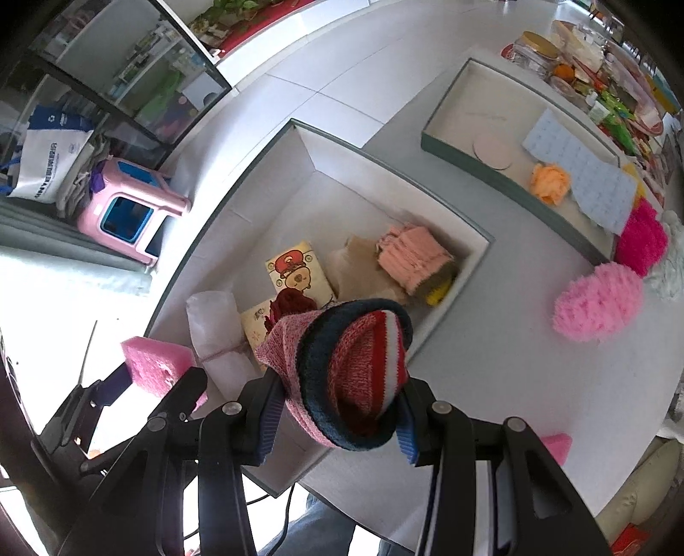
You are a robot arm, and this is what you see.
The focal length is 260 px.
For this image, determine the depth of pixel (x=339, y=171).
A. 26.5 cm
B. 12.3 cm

A. 26.5 cm

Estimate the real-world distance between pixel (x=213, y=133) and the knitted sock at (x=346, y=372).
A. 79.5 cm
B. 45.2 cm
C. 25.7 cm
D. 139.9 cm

D. 139.9 cm

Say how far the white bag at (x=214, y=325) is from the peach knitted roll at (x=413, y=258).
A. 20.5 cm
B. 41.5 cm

A. 20.5 cm

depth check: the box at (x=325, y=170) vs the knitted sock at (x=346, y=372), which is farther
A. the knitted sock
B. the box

B. the box

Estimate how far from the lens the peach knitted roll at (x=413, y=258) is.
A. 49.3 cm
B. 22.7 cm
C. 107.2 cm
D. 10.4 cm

B. 22.7 cm

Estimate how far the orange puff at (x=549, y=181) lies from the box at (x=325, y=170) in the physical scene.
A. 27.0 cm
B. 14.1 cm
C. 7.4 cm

A. 27.0 cm

